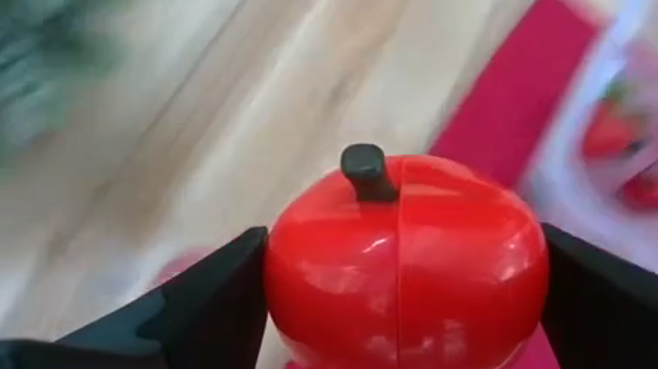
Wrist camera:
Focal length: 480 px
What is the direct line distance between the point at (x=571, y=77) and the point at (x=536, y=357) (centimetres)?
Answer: 15.1 centimeters
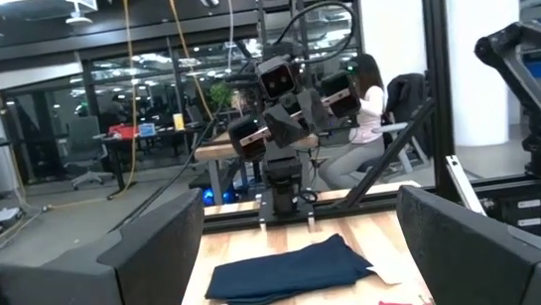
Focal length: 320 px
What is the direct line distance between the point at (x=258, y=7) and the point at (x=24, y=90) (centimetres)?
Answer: 294.5 centimeters
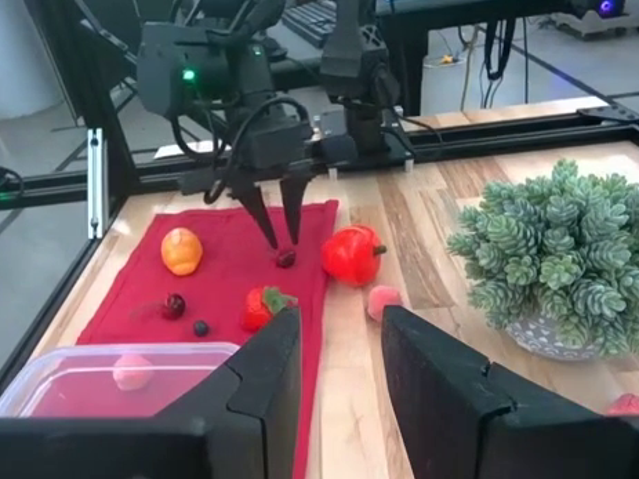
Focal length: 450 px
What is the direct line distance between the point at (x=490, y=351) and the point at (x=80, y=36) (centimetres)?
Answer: 57.4 centimeters
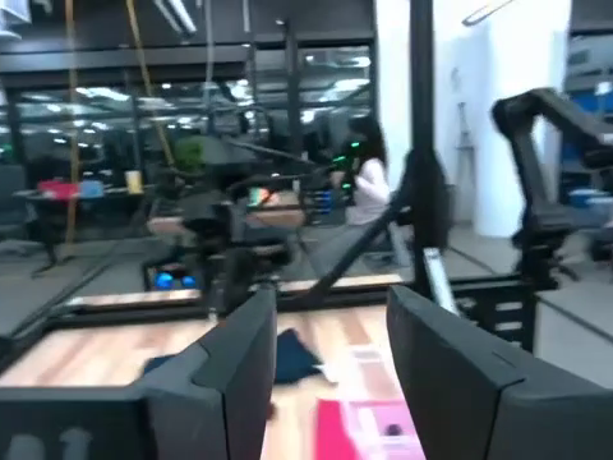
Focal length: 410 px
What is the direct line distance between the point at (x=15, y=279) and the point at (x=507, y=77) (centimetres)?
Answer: 500.6 centimeters
